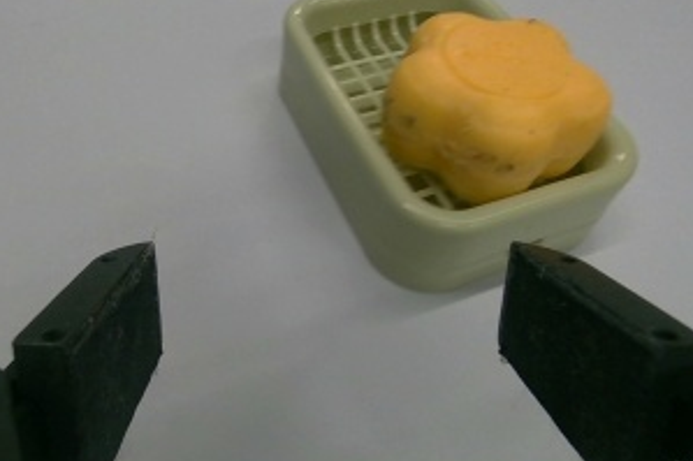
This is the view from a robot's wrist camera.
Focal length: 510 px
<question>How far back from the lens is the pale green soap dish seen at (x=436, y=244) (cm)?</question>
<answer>14.4</answer>
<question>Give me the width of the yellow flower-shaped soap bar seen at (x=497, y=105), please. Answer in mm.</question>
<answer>60</answer>
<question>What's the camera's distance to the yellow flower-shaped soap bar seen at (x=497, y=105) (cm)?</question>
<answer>13.7</answer>
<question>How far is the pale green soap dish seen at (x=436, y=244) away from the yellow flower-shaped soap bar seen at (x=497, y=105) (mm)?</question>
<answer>41</answer>
